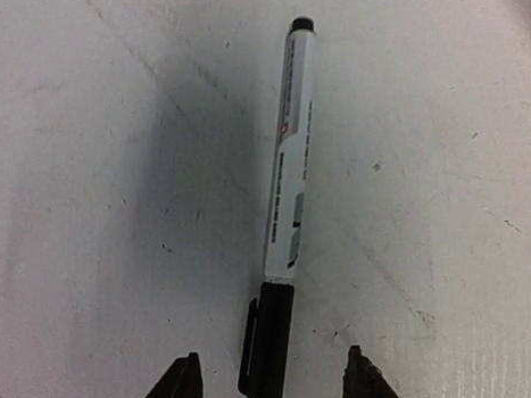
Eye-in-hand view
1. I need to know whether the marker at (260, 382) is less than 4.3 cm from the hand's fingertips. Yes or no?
yes
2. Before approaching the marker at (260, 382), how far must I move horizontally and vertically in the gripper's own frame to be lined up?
left: 0.5 cm, then down: 2.2 cm
